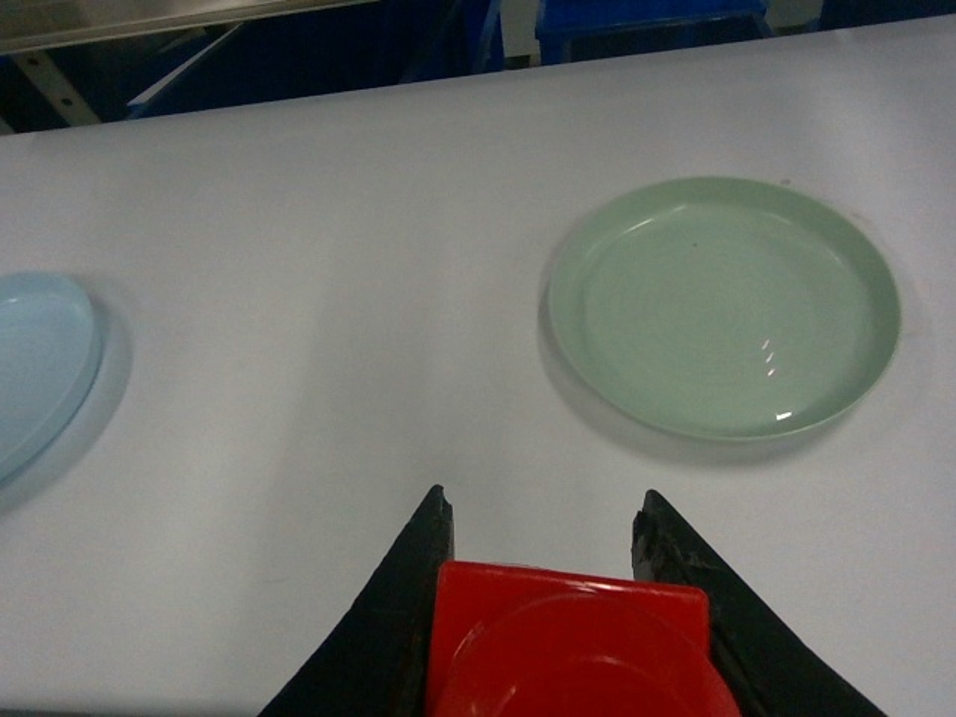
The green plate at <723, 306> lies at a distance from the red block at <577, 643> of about 12.3 in.
